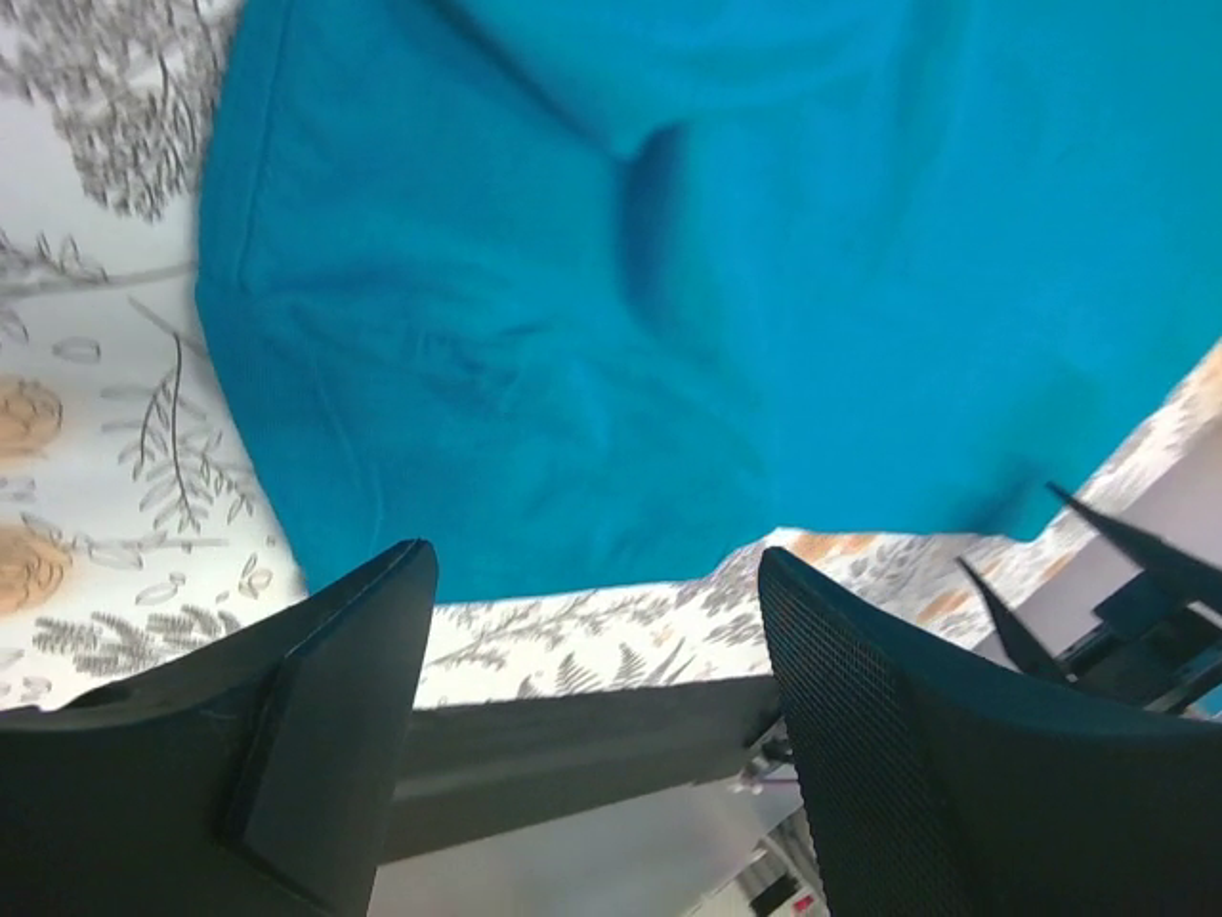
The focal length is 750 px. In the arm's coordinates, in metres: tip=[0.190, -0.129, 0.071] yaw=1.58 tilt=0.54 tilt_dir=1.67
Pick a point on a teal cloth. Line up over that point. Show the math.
Teal cloth: pixel (592, 295)
Where the gripper would land: (470, 388)
Error right in the image: about 0.034 m
Error up in the image: about 0.015 m
Image right, in the arm's axes = (cos(yaw), sin(yaw)) = (cos(1.58), sin(1.58)) = (-0.009, 1.000)
Image up, in the arm's axes = (-sin(yaw), cos(yaw)) = (-1.000, -0.009)
Move = error right * image right + error up * image up = 0.034 * (-0.009, 1.000) + 0.015 * (-1.000, -0.009) = (-0.015, 0.034) m
Goal = tip + move = (0.190, -0.129) + (-0.015, 0.034) = (0.175, -0.095) m
Length of the move = sqrt((-0.015)^2 + 0.034^2) = 0.037 m
Lined up before the move (within 0.02 m)? 0.037 >= 0.02, so no
